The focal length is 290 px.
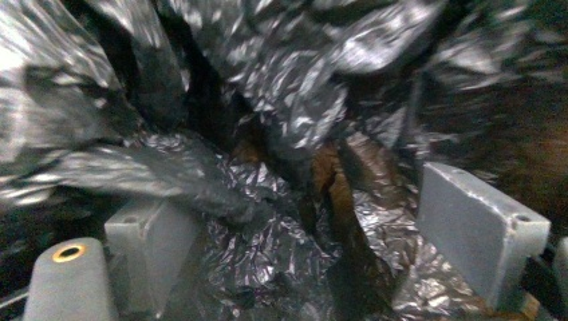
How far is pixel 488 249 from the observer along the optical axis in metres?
0.071

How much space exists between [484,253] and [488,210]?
0.44 inches

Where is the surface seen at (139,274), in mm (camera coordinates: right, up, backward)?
(-33, -27, -67)

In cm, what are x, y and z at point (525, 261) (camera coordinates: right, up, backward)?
(5.6, -2.3, -6.7)

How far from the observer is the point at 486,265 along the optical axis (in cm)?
7.2

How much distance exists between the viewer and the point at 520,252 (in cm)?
6.6

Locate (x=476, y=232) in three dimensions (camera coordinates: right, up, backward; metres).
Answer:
(0.050, -0.019, -0.075)

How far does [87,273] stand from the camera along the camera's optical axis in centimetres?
5.3

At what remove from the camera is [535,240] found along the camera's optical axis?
0.065m

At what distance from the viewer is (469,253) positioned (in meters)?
0.077

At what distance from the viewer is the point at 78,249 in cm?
6.1

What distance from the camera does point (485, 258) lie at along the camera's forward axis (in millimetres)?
72

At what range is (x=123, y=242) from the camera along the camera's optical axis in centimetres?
6.5

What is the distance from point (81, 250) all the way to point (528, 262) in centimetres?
9.9
